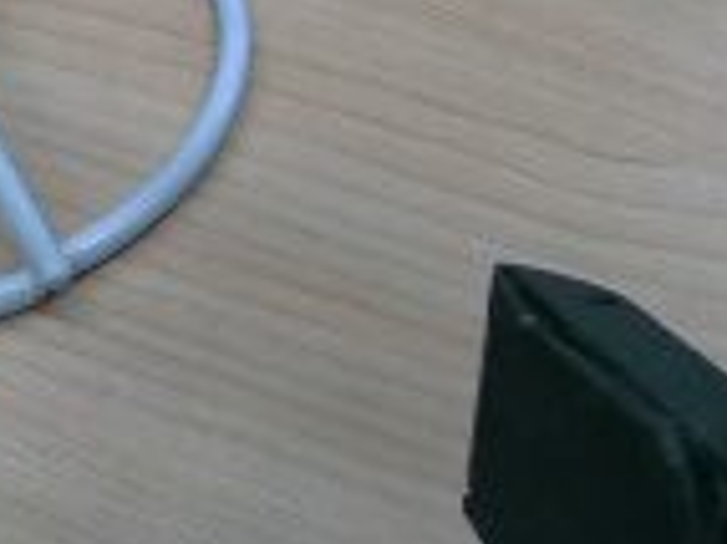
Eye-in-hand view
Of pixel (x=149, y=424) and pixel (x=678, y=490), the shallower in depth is pixel (x=678, y=490).
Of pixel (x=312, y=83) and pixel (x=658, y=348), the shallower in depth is pixel (x=658, y=348).
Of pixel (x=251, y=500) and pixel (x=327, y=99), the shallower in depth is pixel (x=251, y=500).
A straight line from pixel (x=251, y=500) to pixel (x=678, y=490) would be 0.083 m long.
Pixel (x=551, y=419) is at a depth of 0.093 m.
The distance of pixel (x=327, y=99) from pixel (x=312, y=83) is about 0.004 m.
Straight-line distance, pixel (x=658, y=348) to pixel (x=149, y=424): 0.084 m.
